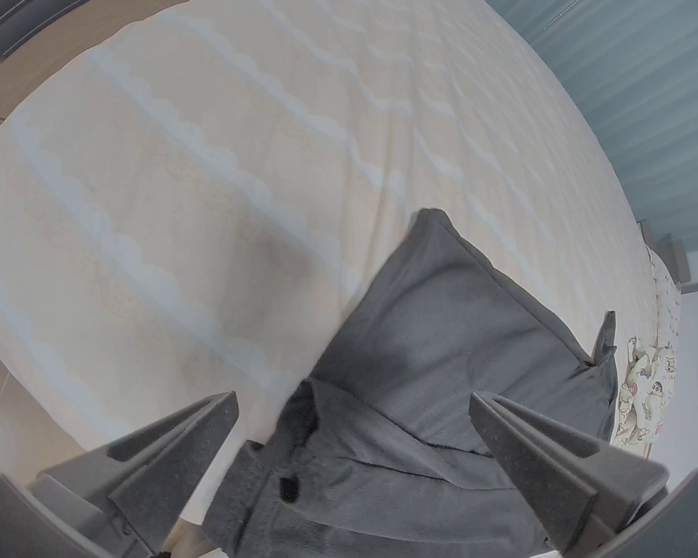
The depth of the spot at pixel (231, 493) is one hundred one millimetres.
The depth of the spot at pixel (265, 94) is one hundred fifty-six millimetres.
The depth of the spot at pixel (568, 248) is two hundred ninety-five millimetres.
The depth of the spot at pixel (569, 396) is two hundred twenty-four millimetres.
